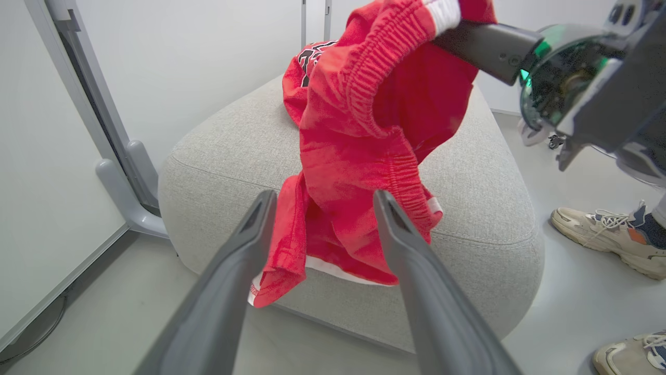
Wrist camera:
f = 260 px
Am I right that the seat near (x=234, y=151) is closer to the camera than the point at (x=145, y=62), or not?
yes

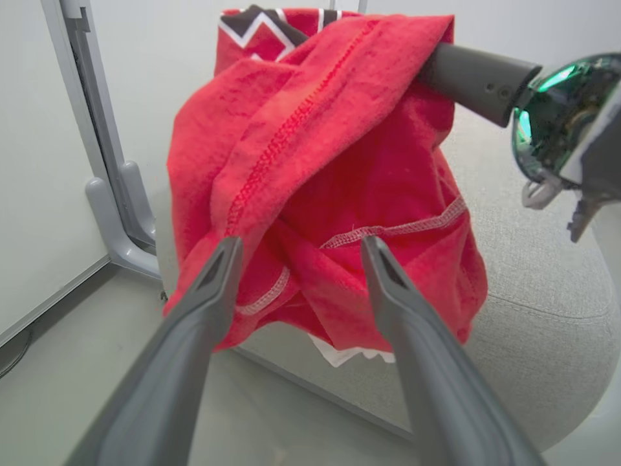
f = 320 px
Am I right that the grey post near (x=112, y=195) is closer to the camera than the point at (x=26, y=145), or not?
no

